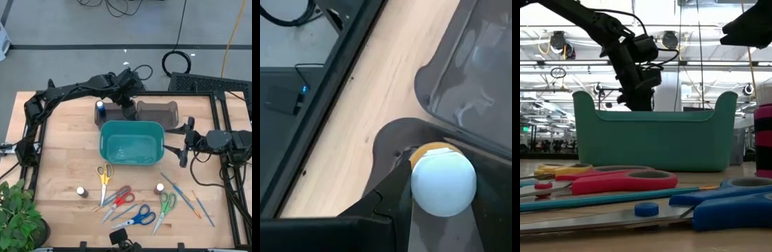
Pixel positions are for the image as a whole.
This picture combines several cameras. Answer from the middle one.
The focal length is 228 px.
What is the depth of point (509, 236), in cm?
6.5
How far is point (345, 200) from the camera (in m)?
0.212
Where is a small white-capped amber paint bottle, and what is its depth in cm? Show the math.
Location: (444, 180)
Edge pixels: (441, 142), (446, 216)
Span in the image = √((446 − 441)² + (216 − 142)²) = 74 px
Real span ≈ 3.0 cm
Depth = focal length × real span ÷ span in the image = 228 × 3.0 ÷ 74 = 9.2 cm
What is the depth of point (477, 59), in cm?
22.7
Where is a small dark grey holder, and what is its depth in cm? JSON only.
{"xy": [394, 140], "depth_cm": 14.6}
